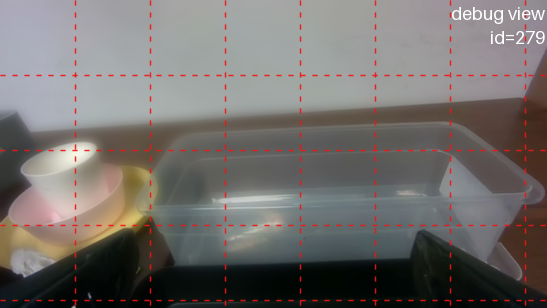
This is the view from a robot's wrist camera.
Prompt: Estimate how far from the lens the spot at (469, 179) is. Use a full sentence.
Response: From the lens, the spot at (469, 179) is about 27.7 centimeters away.

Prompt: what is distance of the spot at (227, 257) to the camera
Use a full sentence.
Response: The distance between the lens and the spot at (227, 257) is 25.2 centimeters.

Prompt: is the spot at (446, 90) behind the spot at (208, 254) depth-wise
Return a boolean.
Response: true

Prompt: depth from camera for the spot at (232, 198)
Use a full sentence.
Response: The z-distance from the camera to the spot at (232, 198) is 37.5 centimeters.

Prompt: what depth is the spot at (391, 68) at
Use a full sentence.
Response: The spot at (391, 68) has a depth from the camera of 59.7 centimeters.

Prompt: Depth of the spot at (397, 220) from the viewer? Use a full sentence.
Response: The spot at (397, 220) has a depth from the camera of 22.3 centimeters.

